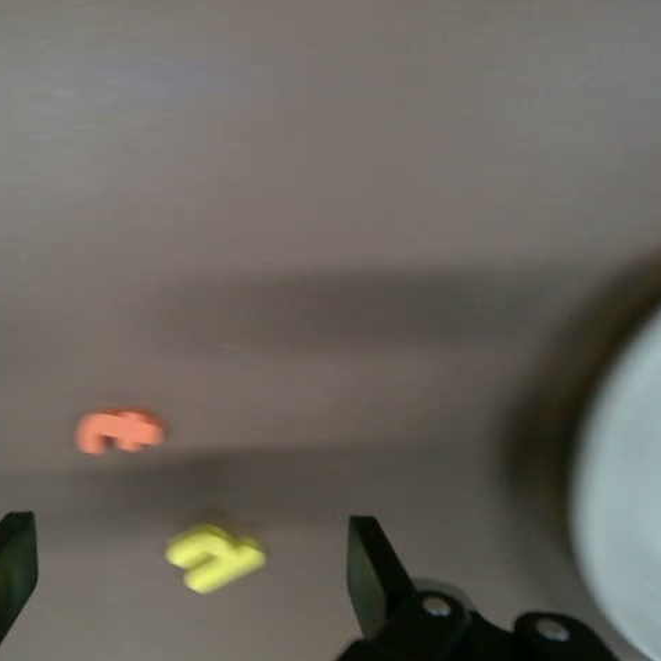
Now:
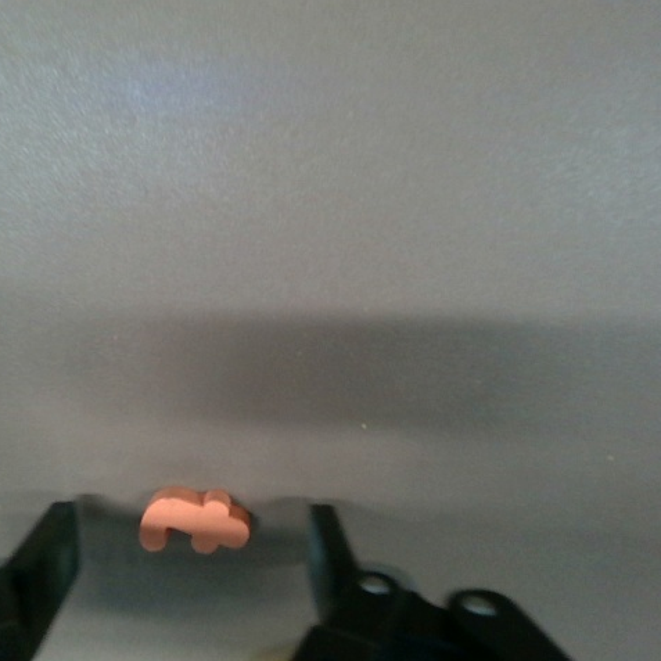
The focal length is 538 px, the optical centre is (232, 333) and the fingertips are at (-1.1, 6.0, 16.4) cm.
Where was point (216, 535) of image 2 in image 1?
[139, 437]
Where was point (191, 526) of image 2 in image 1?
[118, 433]
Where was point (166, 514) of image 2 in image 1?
[98, 426]
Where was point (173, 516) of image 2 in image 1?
[104, 427]
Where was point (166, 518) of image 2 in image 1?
[98, 429]
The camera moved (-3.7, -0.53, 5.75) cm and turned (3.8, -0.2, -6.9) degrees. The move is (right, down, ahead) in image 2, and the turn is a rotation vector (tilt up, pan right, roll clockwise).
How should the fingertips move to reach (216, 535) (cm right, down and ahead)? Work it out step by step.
Match in image 1: (139, 437)
Lens distortion: small
With the camera's turn undone = (139, 437) rotated by (-3.8, 0.2, 6.9) degrees = (125, 462)
Parallax in x = 125 − 216 = -91 px
Pixels from centre = 125 − 232 = -107 px
Depth = (focal length × move right − pixels from centre × move ahead) ÷ parallax = (538 × (-3.7) − (-107) × 5.75) ÷ (-91) = (-1990.6 − (-615.25)) ÷ (-91) = -1375.35 ÷ (-91) = 15.1 cm
Right of the camera = (x − centre x) × depth ÷ focal length = (216 − 232) × 15.1 ÷ 538 = -0.4 cm
Down from the camera = (y − centre y) × depth ÷ focal length = (535 − 333) × 15.1 ÷ 538 = 5.7 cm
Offset = (right, down, depth) − fingertips = (-0.4, 5.7, 15.1) − (-1.1, 6.0, 16.4) = (0.7, -0.3, -1.3) cm
Would closing now pinch that exact spot? yes
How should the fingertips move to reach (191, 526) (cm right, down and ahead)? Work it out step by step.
Match in image 1: (118, 433)
Lens distortion: small
With the camera's turn undone = (118, 433) rotated by (-3.8, 0.2, 6.9) degrees = (105, 456)
Parallax in x = 105 − 191 = -86 px
Pixels from centre = 105 − 232 = -127 px
Depth = (focal length × move right − pixels from centre × move ahead) ÷ parallax = (538 × (-3.7) − (-127) × 5.75) ÷ (-86) = (-1990.6 − (-730.25)) ÷ (-86) = -1260.35 ÷ (-86) = 14.7 cm
Right of the camera = (x − centre x) × depth ÷ focal length = (191 − 232) × 14.7 ÷ 538 = -1.1 cm
Down from the camera = (y − centre y) × depth ÷ focal length = (526 − 333) × 14.7 ÷ 538 = 5.3 cm
Offset = (right, down, depth) − fingertips = (-1.1, 5.3, 14.7) − (-1.1, 6.0, 16.4) = (0.0, -0.7, -1.7) cm
Would closing now pinch that exact spot? yes
